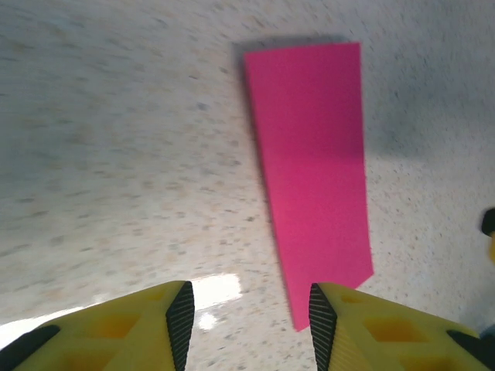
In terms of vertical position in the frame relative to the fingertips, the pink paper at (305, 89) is further up.
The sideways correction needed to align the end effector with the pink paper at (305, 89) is 3.5 cm right.
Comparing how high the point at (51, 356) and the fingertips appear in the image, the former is lower.
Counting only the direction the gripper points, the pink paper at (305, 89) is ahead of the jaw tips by 14.3 cm.
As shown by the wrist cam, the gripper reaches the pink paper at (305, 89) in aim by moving up.
